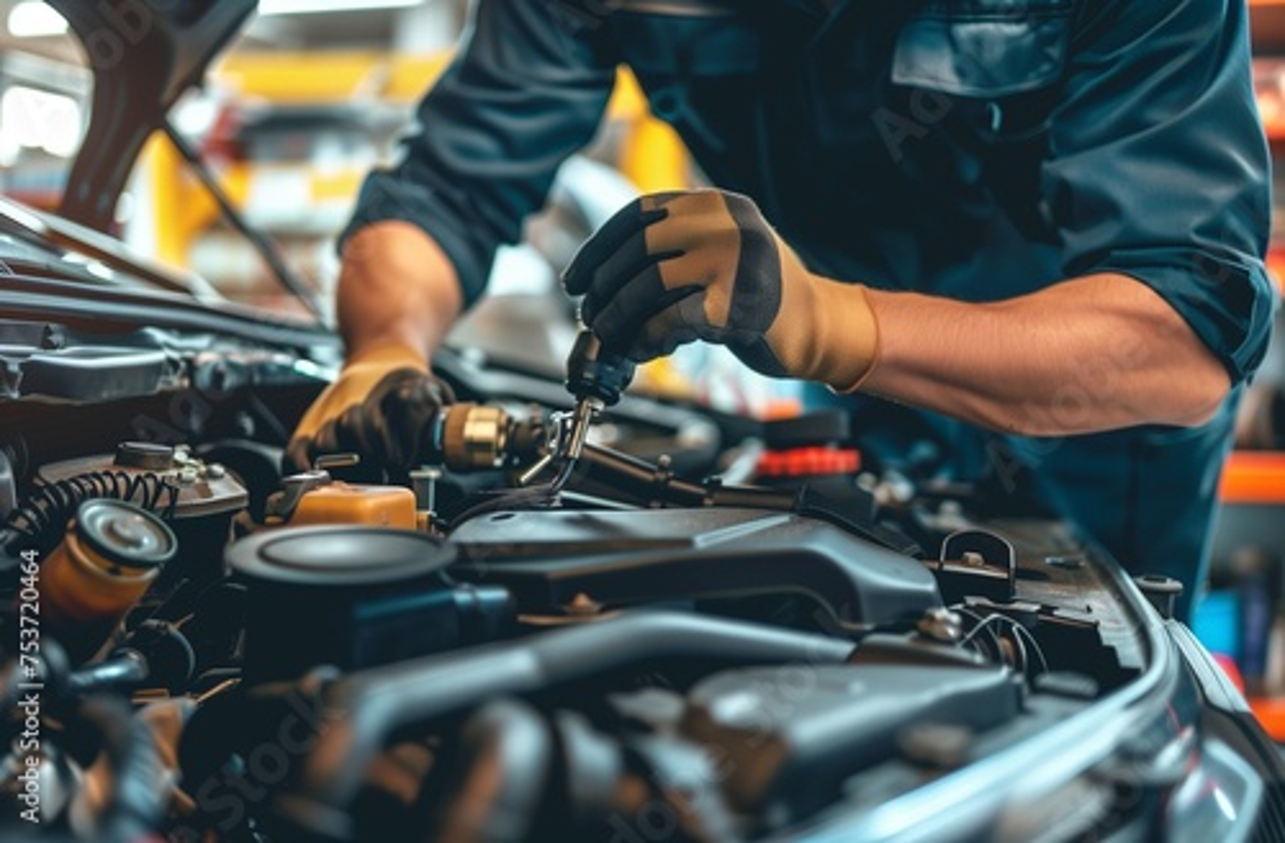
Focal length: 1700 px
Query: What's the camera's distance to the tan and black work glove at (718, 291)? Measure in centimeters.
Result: 109.9
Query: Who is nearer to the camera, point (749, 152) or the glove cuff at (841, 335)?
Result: glove cuff at (841, 335)
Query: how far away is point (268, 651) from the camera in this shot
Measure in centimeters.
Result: 84.1
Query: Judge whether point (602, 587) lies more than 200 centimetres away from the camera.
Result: No
